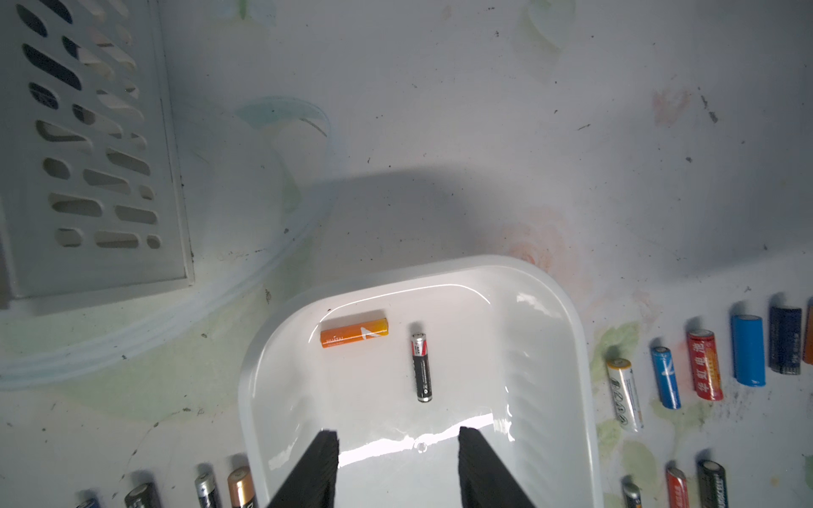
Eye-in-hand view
Side of the orange battery at (374,329) with respect to the end effector: left or right?
(a) left
(b) right

(a) left

Side of the black battery at (709,470) with respect to the end effector: left or right?
(a) right
(b) left

(a) right

how much further forward from the gripper tips to the orange battery at (374,329)
(a) 13.2 cm
(b) 8.5 cm

(b) 8.5 cm

how far forward along the tool axis is the black battery at (709,470) relative to the finger tips
(a) 6.8 cm
(b) 3.0 cm
(c) 4.5 cm
(d) 10.1 cm

(a) 6.8 cm

